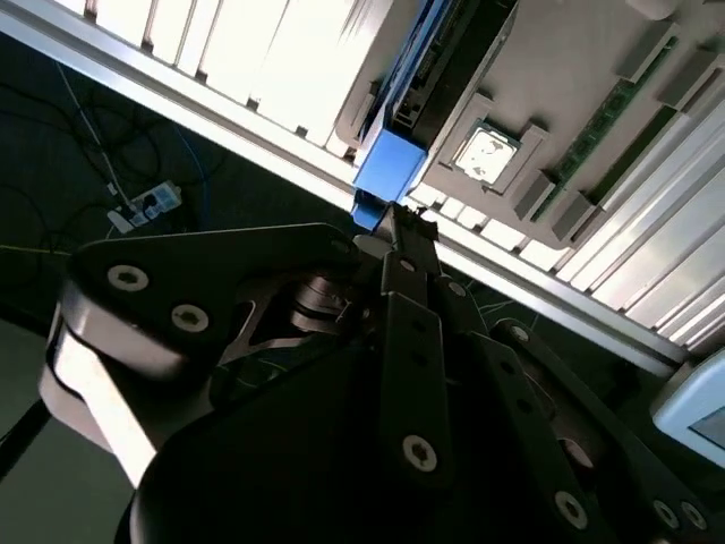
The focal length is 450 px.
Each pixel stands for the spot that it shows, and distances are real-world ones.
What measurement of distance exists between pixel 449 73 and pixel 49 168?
1.417 m

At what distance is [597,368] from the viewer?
4.984 feet

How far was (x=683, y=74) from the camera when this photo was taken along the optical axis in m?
0.281

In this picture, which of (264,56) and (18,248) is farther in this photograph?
(18,248)

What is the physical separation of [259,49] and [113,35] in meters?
0.102

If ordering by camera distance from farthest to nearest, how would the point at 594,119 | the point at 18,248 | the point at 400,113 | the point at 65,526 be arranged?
the point at 18,248
the point at 65,526
the point at 594,119
the point at 400,113

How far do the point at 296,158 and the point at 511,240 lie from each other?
18.6cm

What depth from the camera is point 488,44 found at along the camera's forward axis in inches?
6.19

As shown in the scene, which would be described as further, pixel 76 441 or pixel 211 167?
pixel 76 441

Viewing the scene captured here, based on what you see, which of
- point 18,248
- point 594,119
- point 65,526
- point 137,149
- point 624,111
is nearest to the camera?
point 624,111

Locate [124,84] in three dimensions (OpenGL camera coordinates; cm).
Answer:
(-17.0, 13.4, -32.0)

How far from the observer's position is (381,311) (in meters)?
0.099

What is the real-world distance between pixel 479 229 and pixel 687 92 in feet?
0.524

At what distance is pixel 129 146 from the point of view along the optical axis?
1193mm

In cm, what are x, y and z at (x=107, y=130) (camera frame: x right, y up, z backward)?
(-67.0, 36.7, -117.4)

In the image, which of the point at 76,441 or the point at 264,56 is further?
the point at 76,441

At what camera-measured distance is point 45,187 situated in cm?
126.9

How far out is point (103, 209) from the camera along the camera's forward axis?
4.245 ft

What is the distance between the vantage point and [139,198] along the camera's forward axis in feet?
4.091

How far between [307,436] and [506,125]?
297 millimetres

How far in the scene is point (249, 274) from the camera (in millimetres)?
92

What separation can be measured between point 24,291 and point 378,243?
173.9 cm

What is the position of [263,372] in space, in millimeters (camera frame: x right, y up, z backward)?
(-340, -359, -1568)
